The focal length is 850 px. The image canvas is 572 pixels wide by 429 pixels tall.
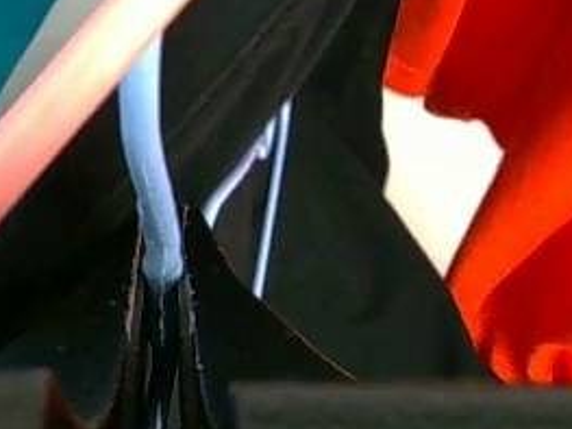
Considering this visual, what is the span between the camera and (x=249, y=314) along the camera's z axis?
9.9 centimetres

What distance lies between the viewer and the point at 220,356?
87 millimetres

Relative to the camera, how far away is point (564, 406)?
36 mm

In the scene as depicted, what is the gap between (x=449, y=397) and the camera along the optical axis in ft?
0.118

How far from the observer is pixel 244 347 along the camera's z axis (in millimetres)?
90

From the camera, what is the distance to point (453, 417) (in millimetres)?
35
